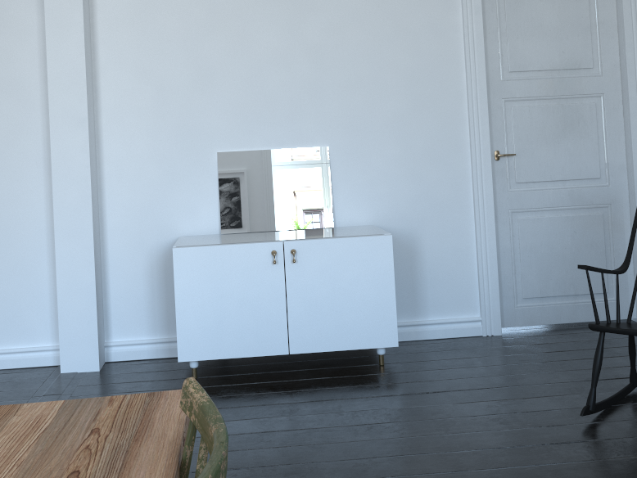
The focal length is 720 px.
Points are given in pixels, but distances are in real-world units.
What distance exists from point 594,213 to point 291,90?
2.13 metres

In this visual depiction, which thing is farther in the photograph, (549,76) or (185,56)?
(549,76)

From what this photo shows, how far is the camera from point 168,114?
436 centimetres

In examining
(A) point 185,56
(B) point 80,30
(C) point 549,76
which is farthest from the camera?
(C) point 549,76

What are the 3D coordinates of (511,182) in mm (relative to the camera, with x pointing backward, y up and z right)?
(-4717, 367, 1241)

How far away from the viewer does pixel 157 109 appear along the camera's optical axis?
434cm

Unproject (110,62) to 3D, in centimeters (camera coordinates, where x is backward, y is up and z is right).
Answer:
(-428, 108, -128)

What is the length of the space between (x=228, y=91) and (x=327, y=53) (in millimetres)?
662

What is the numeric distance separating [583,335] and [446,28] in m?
2.07

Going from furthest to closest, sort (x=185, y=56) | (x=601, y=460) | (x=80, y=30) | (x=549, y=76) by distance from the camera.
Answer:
1. (x=549, y=76)
2. (x=185, y=56)
3. (x=80, y=30)
4. (x=601, y=460)

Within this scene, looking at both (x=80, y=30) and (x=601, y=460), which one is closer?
(x=601, y=460)

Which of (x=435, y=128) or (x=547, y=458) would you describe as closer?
(x=547, y=458)

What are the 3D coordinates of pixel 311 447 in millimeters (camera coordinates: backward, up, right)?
(-3109, -842, -33)

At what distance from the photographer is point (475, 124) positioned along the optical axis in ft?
15.0

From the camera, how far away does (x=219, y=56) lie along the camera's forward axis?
14.3 feet

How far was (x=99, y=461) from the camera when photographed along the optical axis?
1235mm

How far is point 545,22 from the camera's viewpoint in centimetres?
462

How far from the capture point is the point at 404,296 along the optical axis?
4.65m

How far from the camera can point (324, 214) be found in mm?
4493

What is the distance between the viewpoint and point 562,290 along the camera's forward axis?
4.82 m

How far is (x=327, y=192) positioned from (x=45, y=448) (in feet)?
10.8

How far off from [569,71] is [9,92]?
3.55 metres

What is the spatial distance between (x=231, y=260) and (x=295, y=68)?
51.6 inches
